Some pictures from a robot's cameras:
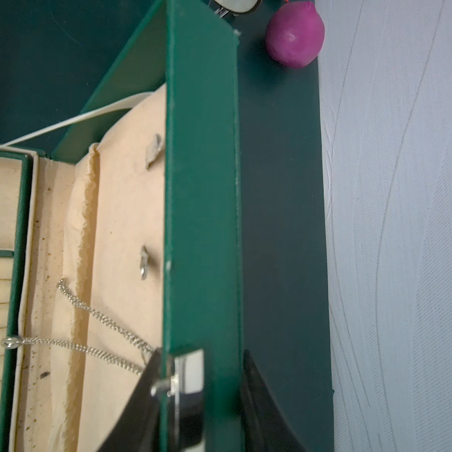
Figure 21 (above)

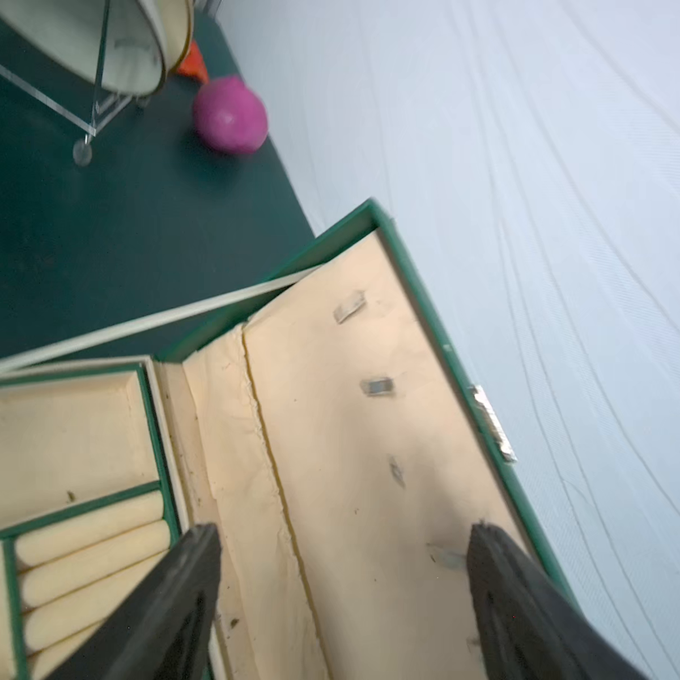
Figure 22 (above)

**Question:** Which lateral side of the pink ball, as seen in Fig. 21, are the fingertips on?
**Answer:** left

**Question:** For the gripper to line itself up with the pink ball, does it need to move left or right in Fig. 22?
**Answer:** left

